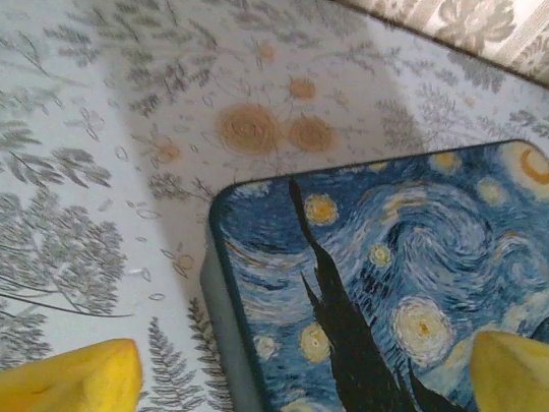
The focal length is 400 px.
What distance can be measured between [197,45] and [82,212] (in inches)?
5.42

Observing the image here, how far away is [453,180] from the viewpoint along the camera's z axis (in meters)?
0.169

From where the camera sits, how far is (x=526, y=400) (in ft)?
0.224

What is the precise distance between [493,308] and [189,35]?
245 millimetres

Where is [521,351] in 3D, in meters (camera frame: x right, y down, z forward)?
(0.049, 0.029, 0.075)

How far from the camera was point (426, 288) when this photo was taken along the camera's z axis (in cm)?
14.2

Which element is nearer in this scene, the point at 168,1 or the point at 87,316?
the point at 87,316

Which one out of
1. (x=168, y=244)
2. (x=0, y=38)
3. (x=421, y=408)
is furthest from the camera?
(x=0, y=38)

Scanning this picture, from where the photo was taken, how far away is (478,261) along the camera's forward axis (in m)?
0.153

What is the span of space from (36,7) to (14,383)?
0.254m

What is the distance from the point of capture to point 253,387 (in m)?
0.118

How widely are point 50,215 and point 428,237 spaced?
0.573 feet

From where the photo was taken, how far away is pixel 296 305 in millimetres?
128

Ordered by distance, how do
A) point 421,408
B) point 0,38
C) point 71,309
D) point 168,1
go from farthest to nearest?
1. point 168,1
2. point 0,38
3. point 71,309
4. point 421,408

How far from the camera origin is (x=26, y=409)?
2.56 inches

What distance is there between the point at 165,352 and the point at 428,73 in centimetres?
28.5

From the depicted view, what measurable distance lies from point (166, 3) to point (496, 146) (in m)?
0.235

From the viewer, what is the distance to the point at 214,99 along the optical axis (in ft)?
0.829

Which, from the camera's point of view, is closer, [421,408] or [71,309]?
[421,408]

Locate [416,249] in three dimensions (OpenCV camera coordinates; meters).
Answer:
(0.054, 0.017, 0.148)

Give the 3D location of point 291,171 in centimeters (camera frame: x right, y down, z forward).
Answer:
(1.1, -2.1, 24.2)

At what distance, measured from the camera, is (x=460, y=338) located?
0.448ft

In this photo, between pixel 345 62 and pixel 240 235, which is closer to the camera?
pixel 240 235
